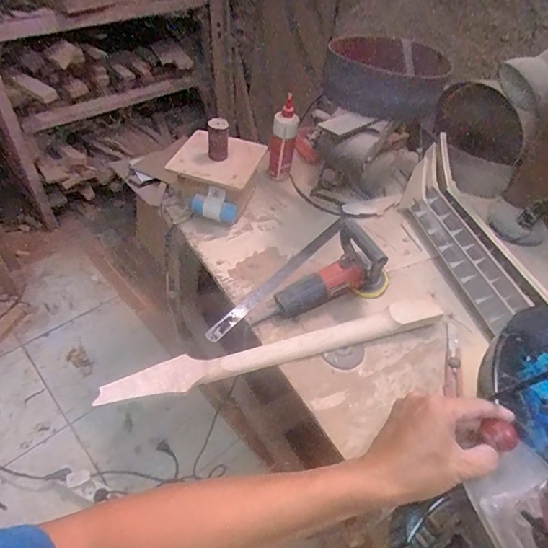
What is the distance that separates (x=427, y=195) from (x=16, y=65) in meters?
1.528

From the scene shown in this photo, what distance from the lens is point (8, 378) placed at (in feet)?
4.854

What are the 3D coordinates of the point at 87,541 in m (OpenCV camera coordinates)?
(-0.125, 0.179, 0.290)

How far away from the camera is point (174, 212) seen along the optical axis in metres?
1.084

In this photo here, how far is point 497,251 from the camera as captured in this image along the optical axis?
3.351 feet

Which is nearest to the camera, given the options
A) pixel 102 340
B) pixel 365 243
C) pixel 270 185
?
pixel 365 243

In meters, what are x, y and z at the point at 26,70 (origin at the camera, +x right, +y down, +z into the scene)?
(-0.914, -0.751, 1.600)

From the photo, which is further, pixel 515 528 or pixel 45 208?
pixel 45 208

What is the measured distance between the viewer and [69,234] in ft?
6.315

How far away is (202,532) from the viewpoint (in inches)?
12.50

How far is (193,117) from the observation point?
7.338 ft

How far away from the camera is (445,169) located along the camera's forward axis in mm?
1174

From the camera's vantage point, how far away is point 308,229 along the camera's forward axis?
1098 millimetres

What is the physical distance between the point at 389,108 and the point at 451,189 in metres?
0.340

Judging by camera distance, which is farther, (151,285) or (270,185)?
(151,285)

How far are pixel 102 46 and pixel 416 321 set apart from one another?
1.445m

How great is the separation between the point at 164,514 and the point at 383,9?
1.539 meters

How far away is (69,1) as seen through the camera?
1.402m

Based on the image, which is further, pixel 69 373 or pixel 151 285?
pixel 151 285

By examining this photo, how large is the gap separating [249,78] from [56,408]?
1.548 meters

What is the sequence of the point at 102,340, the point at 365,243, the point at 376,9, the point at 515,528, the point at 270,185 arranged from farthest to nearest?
1. the point at 102,340
2. the point at 376,9
3. the point at 270,185
4. the point at 365,243
5. the point at 515,528

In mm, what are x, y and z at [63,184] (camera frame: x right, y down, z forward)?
(-906, -386, 1864)

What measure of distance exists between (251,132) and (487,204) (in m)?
1.255
